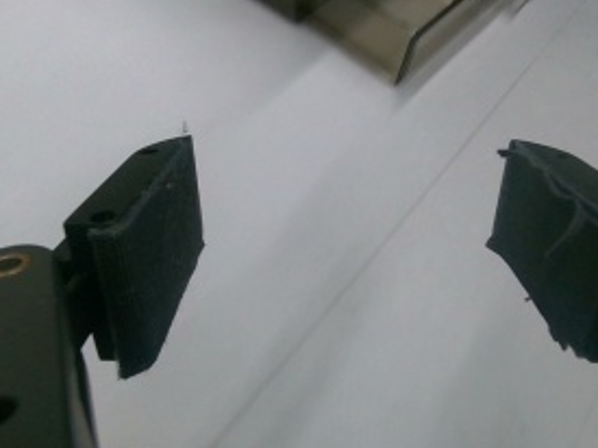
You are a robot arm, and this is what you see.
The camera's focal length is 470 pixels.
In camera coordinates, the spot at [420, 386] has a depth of 0.161 m.
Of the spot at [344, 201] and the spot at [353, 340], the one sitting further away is the spot at [344, 201].
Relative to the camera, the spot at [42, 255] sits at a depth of 0.077 m.
